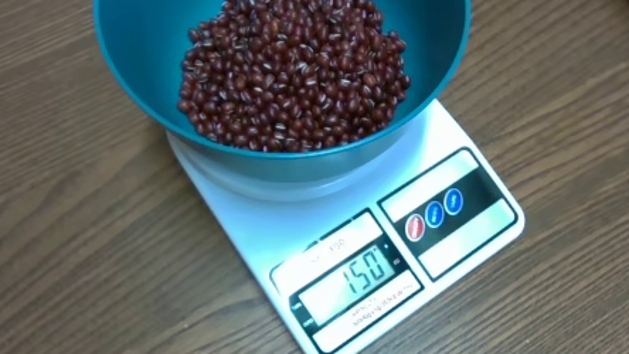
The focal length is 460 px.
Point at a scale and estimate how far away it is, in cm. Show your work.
Location: (356, 242)
Opposite edges: (242, 257), (452, 117)
Size in pixels = sqrt((452 - 242)**2 + (257 - 117)**2) = 252 px
Physical size ~ 15.1 cm
Depth = focal length * physical size / size in pixels = 460 * 15.1 / 252 = 27.6 cm
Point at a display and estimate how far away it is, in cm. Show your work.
Location: (359, 276)
Opposite edges: (309, 311), (386, 257)
Size in pixels = sqrt((386 - 309)**2 + (311 - 257)**2) = 94 px
Physical size ~ 5.1 cm
Depth = focal length * physical size / size in pixels = 460 * 5.1 / 94 = 25.0 cm
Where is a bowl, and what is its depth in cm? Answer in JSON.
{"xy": [145, 17], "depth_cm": 22.6}
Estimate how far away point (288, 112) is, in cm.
23.9
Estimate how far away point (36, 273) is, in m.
0.262
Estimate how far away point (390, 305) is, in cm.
25.3
